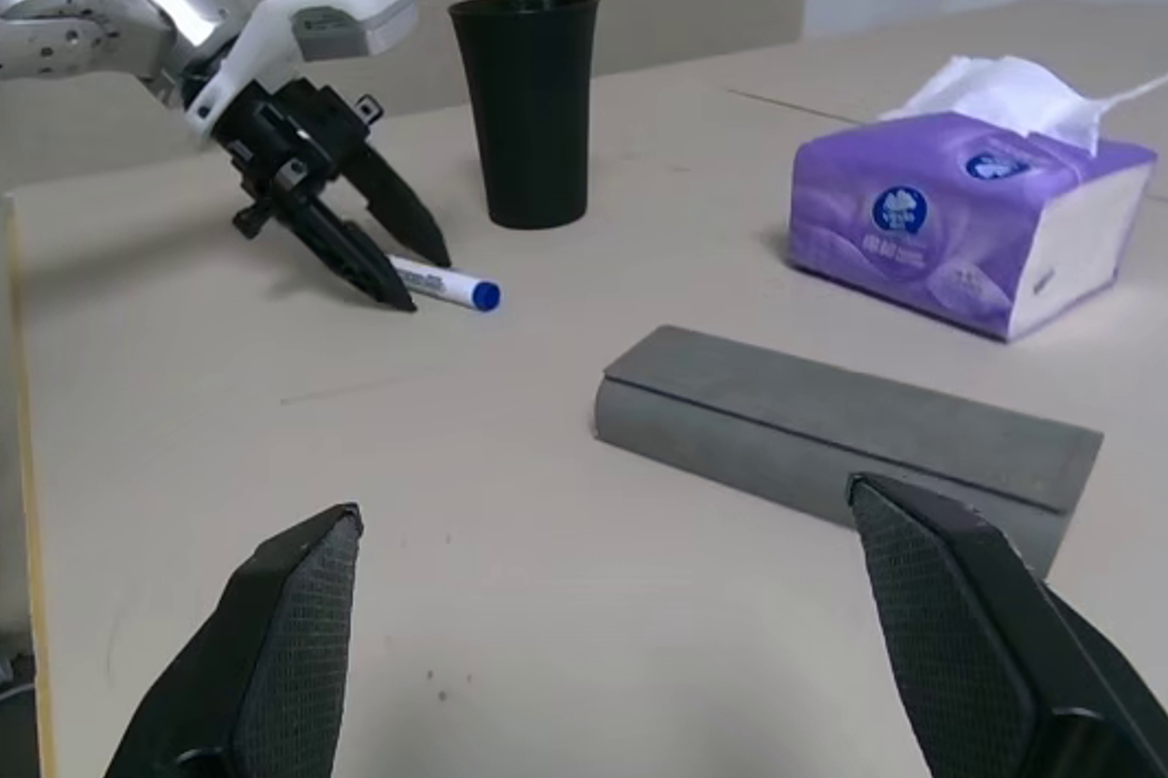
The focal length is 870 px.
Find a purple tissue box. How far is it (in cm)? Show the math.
Position in the image: (974, 224)
Edge pixels: (792, 194), (1122, 250)
Size in pixels = √((1122 - 792)² + (250 - 194)²) = 335 px
True size ≈ 14.7 cm
Depth = focal length · true size / size in pixels = 870 · 14.7 / 335 = 38.2 cm
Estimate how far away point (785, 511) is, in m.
0.279
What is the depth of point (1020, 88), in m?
0.378
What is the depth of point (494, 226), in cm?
51.9
